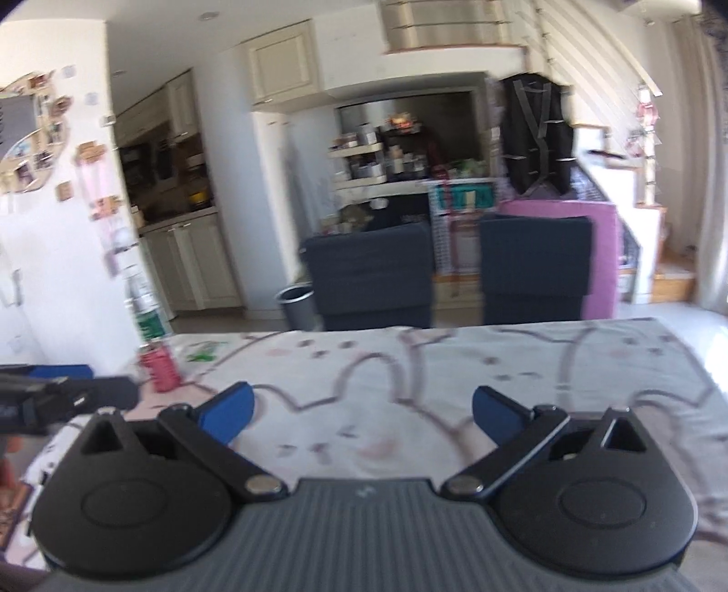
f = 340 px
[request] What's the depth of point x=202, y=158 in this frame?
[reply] The camera is separated from point x=202, y=158 by 214.8 cm.
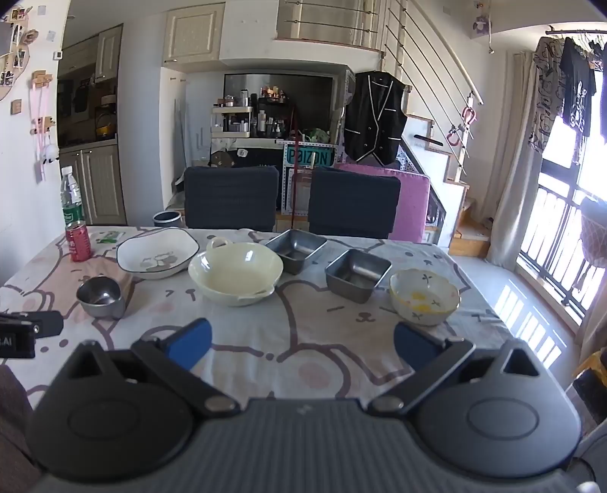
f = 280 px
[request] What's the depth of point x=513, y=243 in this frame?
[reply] The camera is separated from point x=513, y=243 by 224.2 cm.
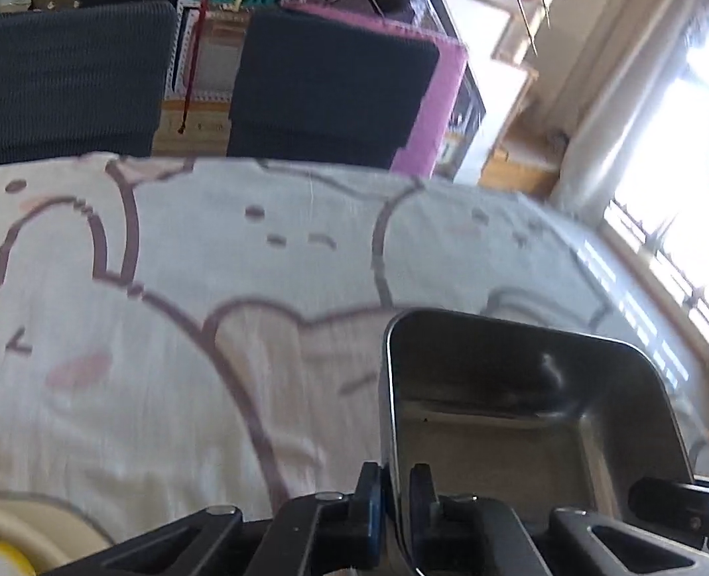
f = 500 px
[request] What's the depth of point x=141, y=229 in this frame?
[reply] The camera is separated from point x=141, y=229 by 41.3 cm.
